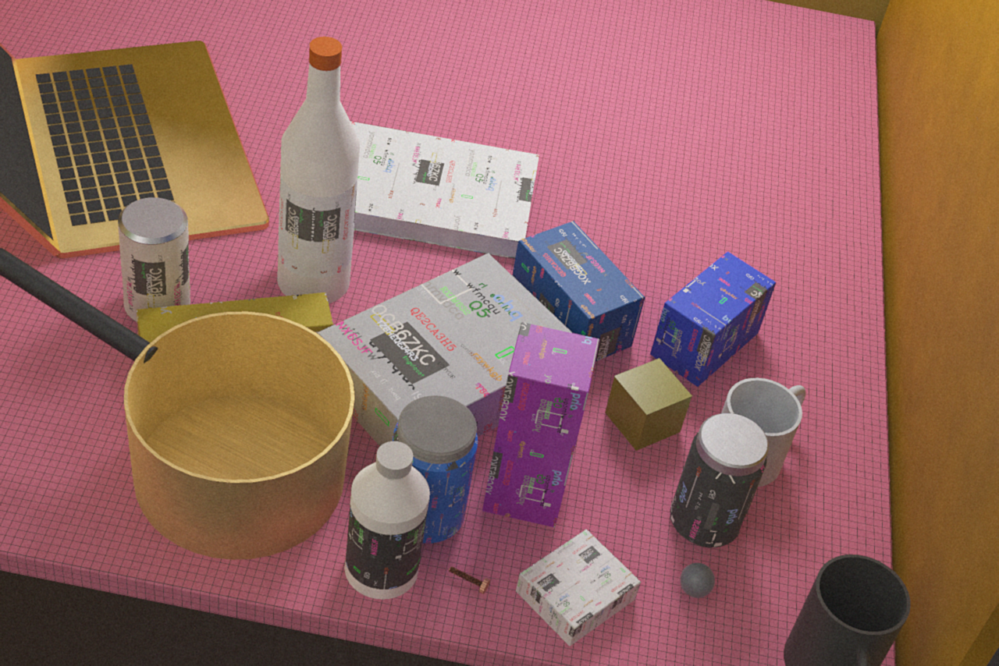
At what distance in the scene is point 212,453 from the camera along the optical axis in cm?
145.4

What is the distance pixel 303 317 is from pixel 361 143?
295mm

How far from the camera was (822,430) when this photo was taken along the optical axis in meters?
1.575

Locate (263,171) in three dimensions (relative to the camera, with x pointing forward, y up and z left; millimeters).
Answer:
(1744, 182, 266)

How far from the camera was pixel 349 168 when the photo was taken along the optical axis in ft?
4.899

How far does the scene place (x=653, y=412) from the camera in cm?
149.2

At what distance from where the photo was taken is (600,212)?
1.766 m

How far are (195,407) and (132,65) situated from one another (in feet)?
1.742

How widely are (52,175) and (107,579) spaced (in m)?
0.520

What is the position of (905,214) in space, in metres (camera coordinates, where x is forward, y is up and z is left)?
(1.741, 0.133, -0.456)

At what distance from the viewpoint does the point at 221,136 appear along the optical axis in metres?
1.758

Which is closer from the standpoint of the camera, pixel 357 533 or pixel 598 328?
pixel 357 533

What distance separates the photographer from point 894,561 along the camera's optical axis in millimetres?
1500

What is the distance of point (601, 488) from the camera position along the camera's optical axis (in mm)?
1488

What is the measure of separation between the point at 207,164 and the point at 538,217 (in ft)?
1.225

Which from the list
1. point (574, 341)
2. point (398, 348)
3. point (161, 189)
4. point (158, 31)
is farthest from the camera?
point (158, 31)

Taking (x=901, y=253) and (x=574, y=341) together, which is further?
(x=901, y=253)
